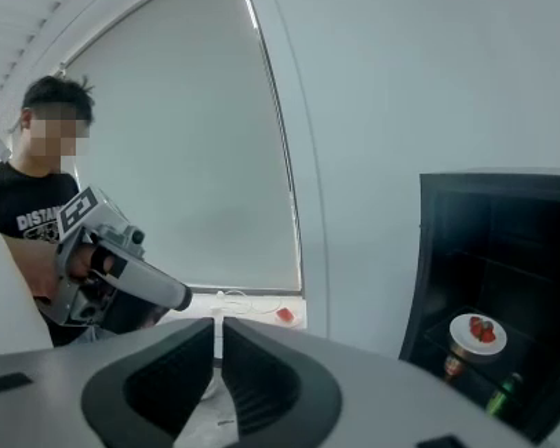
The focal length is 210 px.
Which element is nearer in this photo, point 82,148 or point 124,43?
point 124,43

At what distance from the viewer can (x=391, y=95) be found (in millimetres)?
741

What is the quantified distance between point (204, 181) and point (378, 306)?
106.2 cm

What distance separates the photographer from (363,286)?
3.064ft

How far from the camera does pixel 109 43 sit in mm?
893

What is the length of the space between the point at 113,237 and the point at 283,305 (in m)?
1.063

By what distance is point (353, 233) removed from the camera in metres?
0.889

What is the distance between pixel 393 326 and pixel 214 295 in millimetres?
998

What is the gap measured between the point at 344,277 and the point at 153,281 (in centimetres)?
89.8

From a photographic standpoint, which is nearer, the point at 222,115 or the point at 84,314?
the point at 84,314

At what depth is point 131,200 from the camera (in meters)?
1.144

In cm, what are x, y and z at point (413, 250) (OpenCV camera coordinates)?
(57.8, 11.2, 87.2)

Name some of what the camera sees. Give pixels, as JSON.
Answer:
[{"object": "window", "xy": [184, 146]}]

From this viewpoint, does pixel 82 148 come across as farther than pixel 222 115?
Yes

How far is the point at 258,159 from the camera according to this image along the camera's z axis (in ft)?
3.164

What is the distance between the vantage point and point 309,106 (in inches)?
31.37

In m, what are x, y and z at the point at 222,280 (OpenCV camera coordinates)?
(-0.330, 0.340, 1.181)

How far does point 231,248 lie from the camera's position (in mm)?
1114
